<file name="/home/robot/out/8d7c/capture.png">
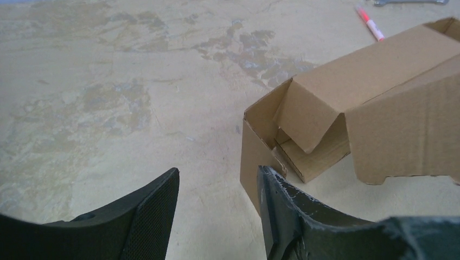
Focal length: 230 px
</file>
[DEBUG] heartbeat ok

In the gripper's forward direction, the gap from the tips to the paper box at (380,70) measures 0.08m.
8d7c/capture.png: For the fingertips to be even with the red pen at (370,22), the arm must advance 0.31m.
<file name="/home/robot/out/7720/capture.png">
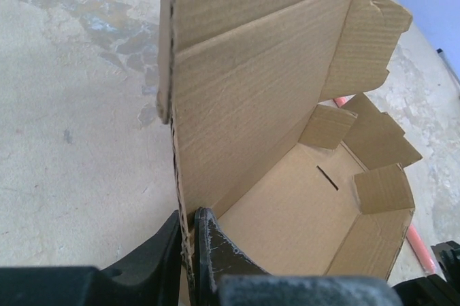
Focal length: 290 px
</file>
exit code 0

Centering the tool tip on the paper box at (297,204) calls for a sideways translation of 0.08m right.
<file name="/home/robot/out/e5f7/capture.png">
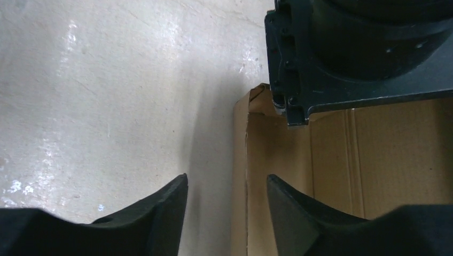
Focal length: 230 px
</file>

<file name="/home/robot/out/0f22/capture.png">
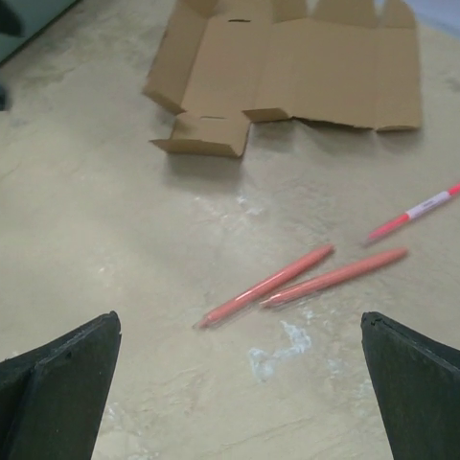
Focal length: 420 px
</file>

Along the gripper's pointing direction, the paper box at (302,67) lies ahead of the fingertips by 0.42m.
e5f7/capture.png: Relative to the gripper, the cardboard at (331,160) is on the right.
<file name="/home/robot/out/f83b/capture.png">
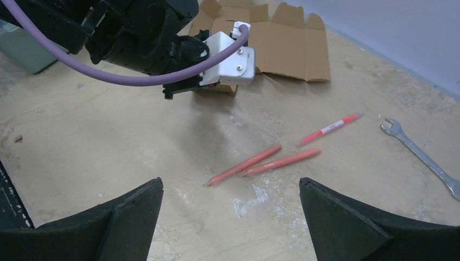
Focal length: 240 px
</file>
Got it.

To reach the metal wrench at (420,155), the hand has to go right.
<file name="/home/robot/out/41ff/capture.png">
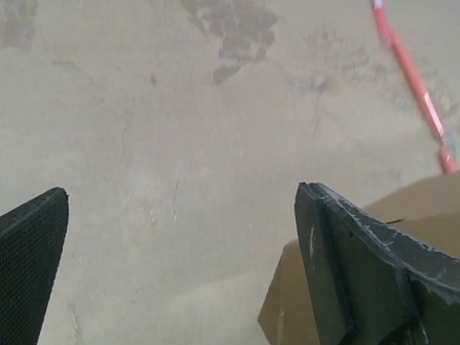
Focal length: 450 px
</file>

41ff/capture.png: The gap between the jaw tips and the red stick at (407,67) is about 0.40m.
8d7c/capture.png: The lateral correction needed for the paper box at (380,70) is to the right.
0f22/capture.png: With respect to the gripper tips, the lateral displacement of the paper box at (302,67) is 0.07m right.
